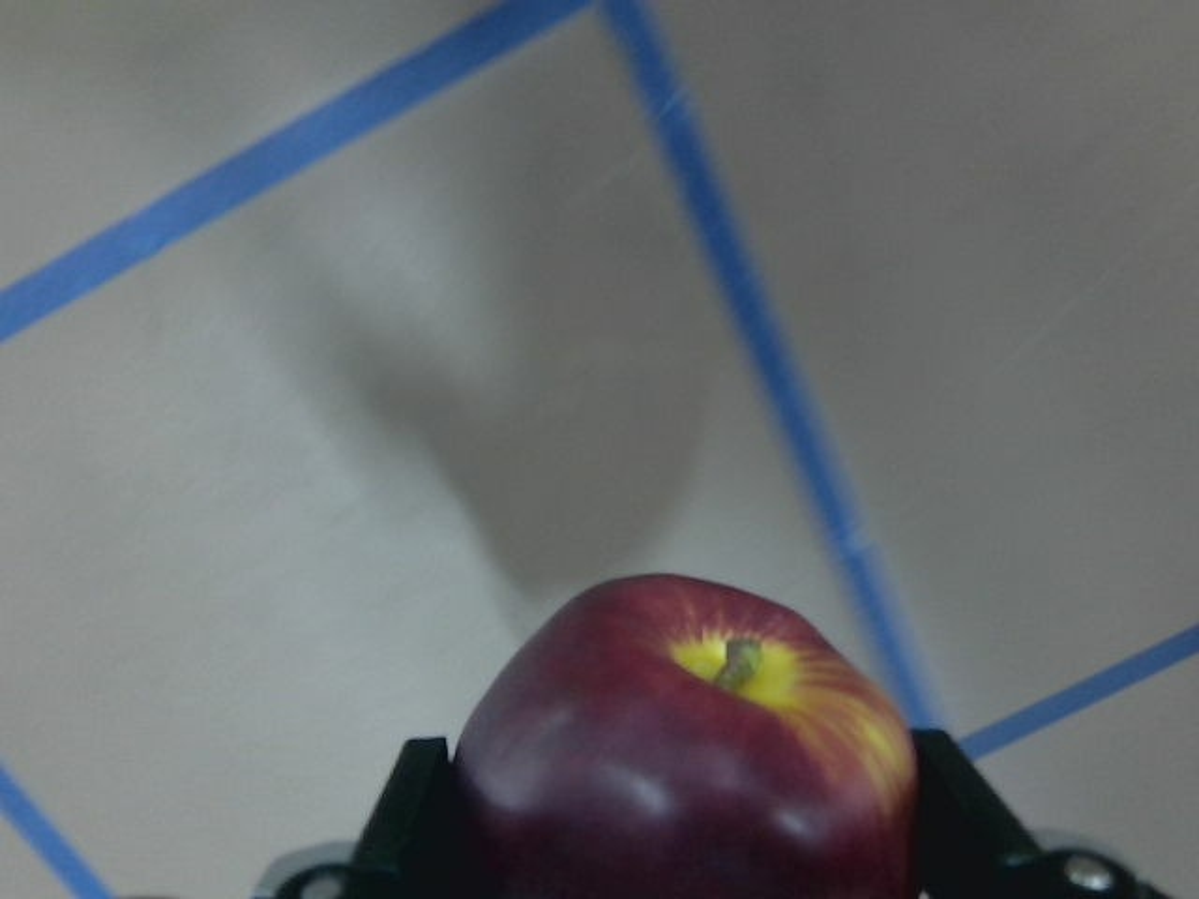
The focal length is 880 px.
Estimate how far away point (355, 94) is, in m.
0.20
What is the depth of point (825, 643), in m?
0.16
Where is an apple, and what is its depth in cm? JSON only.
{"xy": [680, 744], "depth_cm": 13.0}
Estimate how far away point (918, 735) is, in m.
0.15
